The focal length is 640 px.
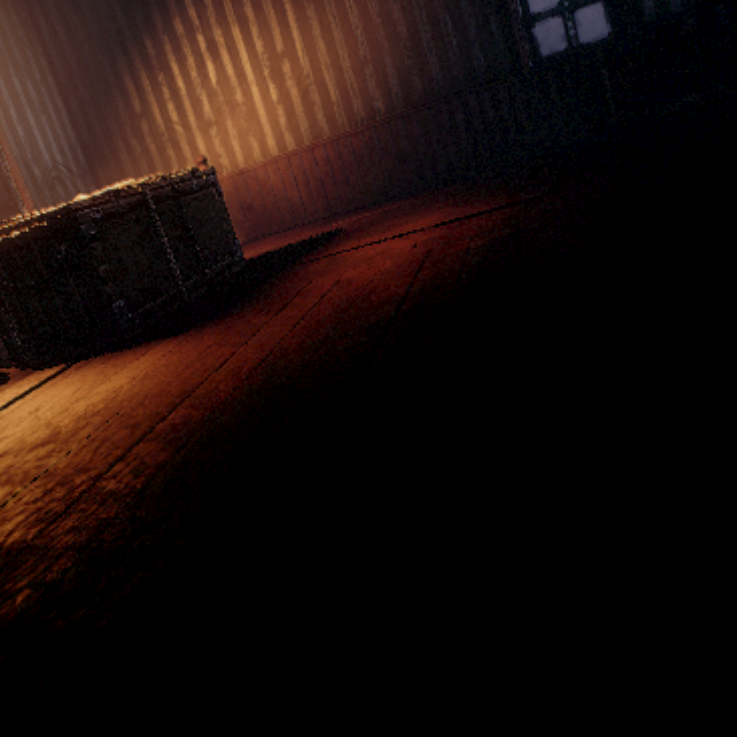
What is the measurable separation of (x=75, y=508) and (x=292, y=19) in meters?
6.79

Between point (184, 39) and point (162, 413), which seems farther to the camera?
point (184, 39)

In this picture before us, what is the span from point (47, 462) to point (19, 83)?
6962 millimetres

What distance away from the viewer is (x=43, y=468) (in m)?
2.04

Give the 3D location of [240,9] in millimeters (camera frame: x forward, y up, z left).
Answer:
(6998, 4084, 1455)

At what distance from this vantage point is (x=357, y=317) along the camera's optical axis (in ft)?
9.02

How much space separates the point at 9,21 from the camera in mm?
7075

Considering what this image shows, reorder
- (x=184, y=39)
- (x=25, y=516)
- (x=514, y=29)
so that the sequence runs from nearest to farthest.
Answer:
(x=25, y=516), (x=514, y=29), (x=184, y=39)

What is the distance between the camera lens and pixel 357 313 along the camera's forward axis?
111 inches

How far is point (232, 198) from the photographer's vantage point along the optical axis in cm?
782

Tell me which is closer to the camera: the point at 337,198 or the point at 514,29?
the point at 514,29

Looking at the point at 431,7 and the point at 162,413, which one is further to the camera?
the point at 431,7

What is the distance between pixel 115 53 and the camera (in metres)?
7.43

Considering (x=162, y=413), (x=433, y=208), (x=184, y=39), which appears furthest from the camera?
(x=184, y=39)

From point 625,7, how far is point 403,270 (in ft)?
15.5

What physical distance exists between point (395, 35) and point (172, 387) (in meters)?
5.74

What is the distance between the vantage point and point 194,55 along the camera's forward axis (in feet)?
23.9

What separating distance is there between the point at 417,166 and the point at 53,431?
576 centimetres

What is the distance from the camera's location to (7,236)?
12.2 ft

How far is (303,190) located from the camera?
762cm

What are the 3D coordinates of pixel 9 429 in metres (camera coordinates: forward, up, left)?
(2.65, -0.27, 1.58)

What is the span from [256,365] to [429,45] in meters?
5.62

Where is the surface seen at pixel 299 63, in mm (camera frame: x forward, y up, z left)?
(7115, 3466, 801)
